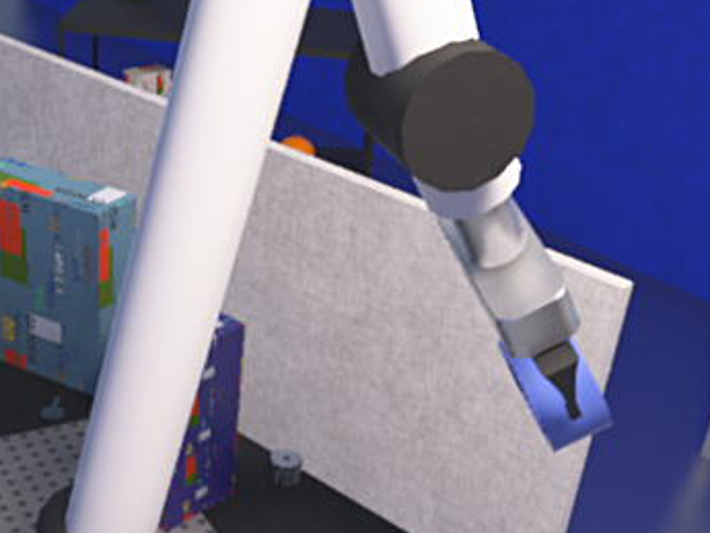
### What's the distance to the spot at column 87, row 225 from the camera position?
Maybe 109.6 cm.

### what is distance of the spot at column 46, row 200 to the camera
About 110.9 cm from the camera.

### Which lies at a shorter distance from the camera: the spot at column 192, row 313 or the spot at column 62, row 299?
The spot at column 192, row 313, it seems.

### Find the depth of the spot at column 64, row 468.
Its depth is about 105.6 cm.

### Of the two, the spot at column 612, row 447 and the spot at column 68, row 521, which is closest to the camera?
That would be the spot at column 68, row 521.

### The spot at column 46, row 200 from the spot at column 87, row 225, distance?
Best guess: 5.1 cm.

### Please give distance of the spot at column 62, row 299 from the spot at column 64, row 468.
It comes to 18.3 cm.

